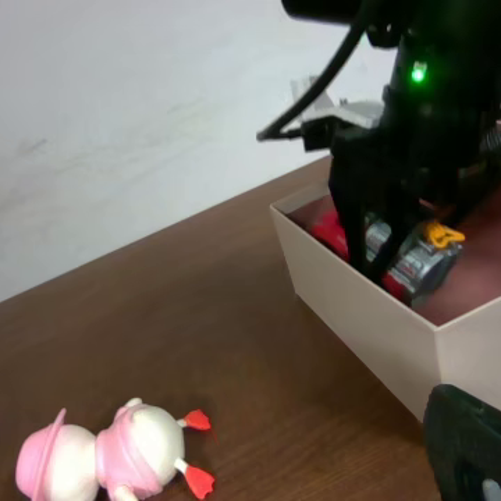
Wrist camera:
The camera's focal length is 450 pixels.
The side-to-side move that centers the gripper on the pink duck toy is 52 millimetres to the left.
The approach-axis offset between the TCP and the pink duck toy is 116 millimetres.
